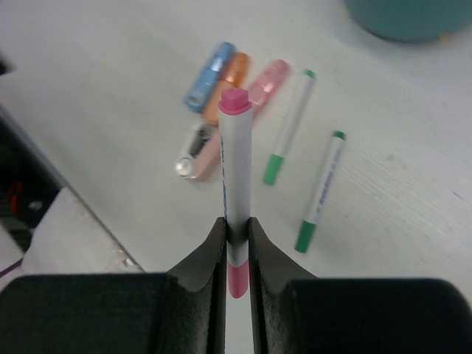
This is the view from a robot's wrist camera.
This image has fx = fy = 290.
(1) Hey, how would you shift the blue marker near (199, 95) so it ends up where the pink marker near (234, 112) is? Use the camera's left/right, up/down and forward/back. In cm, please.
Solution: right by 4.5 / down by 7.1 / back by 22.0
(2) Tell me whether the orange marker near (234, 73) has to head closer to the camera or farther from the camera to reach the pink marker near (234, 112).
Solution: closer
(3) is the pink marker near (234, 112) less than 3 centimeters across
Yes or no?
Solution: Yes.
